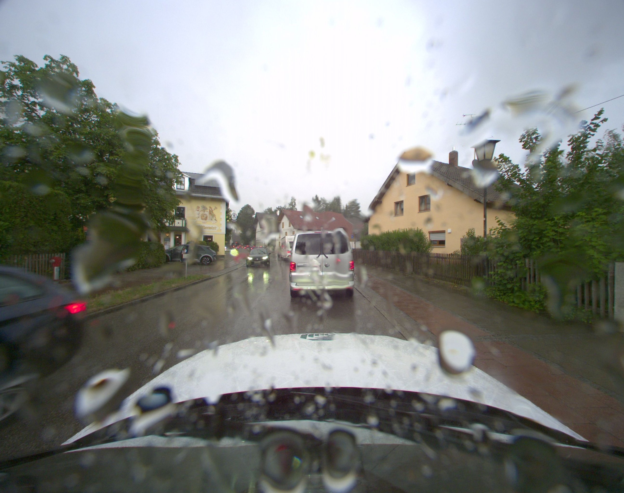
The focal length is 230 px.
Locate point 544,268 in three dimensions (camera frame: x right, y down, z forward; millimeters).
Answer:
(4777, 483, 4890)

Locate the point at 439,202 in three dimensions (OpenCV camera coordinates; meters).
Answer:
(8.46, -2.86, 16.03)

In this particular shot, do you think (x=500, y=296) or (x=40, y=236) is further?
(x=40, y=236)

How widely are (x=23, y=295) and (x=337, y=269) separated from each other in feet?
17.6

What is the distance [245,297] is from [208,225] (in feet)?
71.7

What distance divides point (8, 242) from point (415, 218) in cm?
2016

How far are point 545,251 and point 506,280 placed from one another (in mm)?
1097

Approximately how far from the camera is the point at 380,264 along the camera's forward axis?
566 inches

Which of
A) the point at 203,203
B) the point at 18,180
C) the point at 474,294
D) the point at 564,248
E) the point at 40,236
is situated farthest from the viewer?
the point at 203,203

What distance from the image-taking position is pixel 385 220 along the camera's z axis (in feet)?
68.8

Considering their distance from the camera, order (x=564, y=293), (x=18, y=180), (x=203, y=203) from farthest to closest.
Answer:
(x=203, y=203)
(x=18, y=180)
(x=564, y=293)

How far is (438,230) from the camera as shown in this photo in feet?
52.7

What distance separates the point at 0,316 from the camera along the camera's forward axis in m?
2.00

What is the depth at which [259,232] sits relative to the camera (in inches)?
3059

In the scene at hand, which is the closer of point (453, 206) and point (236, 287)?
point (236, 287)

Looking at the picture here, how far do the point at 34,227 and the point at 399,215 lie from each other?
20263 millimetres

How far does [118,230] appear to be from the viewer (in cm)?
1416

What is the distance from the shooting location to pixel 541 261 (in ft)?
16.2

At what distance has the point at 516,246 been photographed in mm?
5664

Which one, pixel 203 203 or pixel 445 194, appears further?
pixel 203 203

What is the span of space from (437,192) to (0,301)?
729 inches

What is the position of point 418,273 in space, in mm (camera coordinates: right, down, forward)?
(4515, 1225, 10300)

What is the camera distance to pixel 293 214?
51143mm
